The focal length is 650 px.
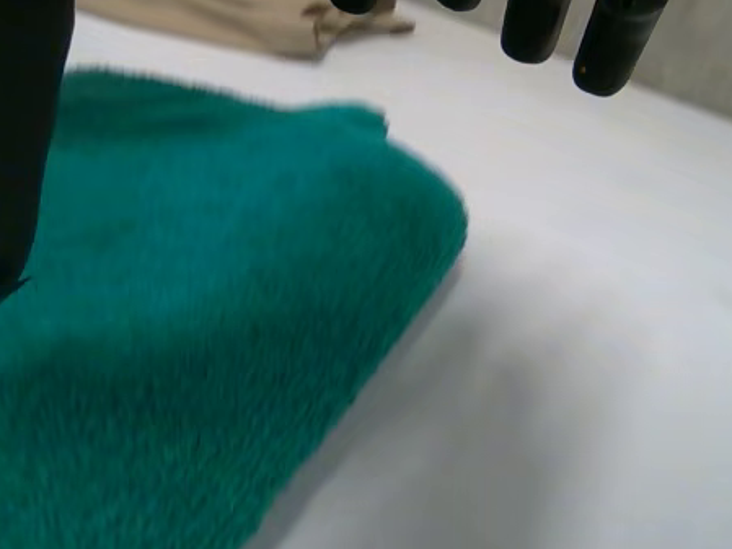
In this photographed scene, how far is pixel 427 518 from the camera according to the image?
0.571 ft

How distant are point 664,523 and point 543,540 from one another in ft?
0.13

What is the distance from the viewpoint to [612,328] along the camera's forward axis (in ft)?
0.86

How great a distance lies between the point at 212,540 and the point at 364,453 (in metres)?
0.05

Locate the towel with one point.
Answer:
(144,391)

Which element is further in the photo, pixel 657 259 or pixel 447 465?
pixel 657 259

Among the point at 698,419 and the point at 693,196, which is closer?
the point at 698,419

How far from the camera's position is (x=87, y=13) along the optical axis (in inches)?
17.86

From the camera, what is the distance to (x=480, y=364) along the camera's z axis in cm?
22.9

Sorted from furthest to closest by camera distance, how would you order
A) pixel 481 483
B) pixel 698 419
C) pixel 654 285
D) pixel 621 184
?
pixel 621 184, pixel 654 285, pixel 698 419, pixel 481 483

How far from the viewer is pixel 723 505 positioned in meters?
0.20

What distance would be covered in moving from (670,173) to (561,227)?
0.478 ft

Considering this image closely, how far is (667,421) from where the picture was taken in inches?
8.85

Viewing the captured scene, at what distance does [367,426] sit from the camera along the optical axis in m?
0.20

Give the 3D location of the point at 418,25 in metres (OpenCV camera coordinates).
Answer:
(0.052, -0.249, 0.632)

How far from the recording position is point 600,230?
13.02 inches

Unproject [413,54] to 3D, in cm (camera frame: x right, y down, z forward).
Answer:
(3.9, -18.4, 53.1)

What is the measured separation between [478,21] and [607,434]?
1.928 feet
